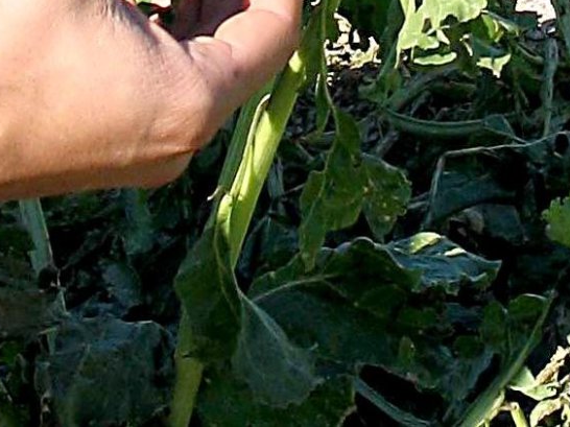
| the large leaf located at (385, 309) camera depth | 99.3cm. |
